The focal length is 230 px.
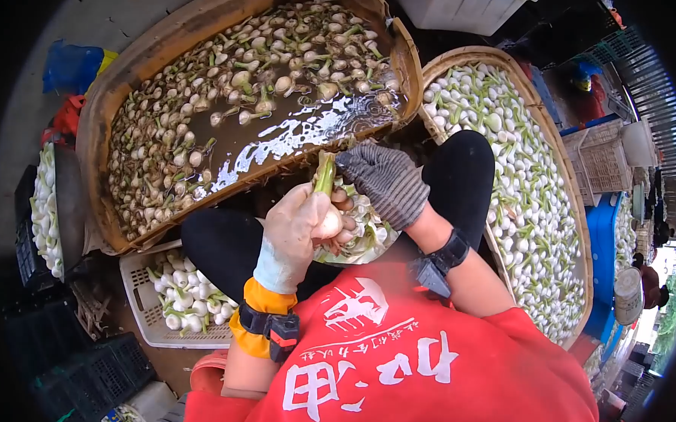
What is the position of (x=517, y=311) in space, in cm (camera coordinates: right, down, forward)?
(24.9, 13.7, 22.9)

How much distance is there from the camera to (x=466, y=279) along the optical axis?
25.6 cm

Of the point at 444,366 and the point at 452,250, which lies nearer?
the point at 444,366

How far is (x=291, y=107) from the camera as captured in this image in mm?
606

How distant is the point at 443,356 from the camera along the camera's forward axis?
0.551 feet

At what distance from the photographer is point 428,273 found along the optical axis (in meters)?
0.240

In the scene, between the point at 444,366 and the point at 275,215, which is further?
the point at 275,215

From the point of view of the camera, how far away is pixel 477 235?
398 millimetres

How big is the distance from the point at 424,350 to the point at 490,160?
1.248 feet

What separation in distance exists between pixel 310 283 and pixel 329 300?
22.8cm

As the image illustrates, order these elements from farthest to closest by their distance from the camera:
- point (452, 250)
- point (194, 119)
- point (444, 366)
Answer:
point (194, 119), point (452, 250), point (444, 366)

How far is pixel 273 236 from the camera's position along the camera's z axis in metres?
0.248

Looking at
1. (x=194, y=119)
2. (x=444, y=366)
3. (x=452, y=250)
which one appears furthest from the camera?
(x=194, y=119)

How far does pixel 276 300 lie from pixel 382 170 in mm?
193

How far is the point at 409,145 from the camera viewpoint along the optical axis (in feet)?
2.819

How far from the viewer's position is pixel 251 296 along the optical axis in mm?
248

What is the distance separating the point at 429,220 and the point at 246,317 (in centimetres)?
24.8

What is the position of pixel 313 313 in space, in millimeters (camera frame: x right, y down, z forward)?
(-32, 134, 282)

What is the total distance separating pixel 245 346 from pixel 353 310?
15.1 centimetres

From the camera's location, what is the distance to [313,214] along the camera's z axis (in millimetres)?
244

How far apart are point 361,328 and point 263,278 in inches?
4.98

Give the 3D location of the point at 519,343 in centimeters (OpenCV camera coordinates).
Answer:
(19.2, 13.8, 15.8)
